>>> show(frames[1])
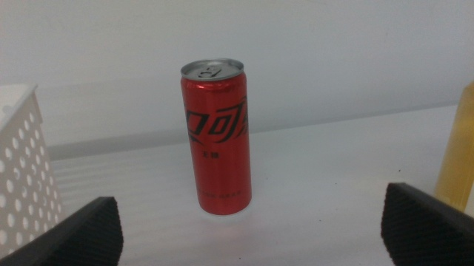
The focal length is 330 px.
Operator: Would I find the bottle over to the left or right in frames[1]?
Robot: right
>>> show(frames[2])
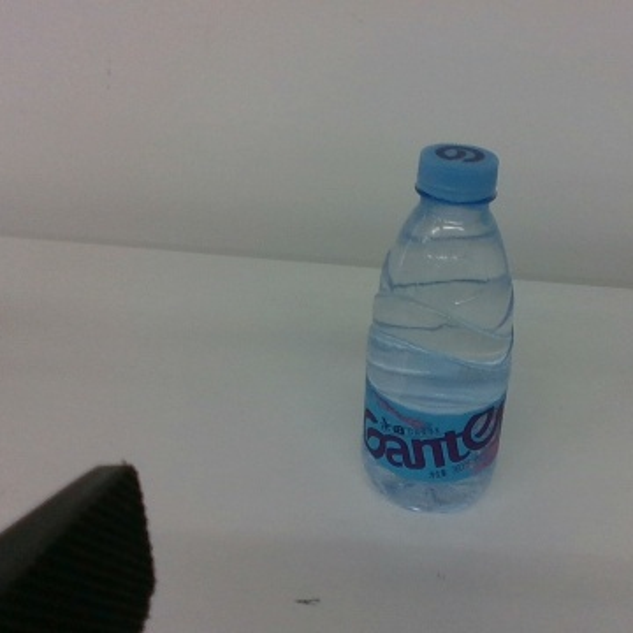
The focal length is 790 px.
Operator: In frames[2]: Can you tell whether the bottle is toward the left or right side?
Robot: right
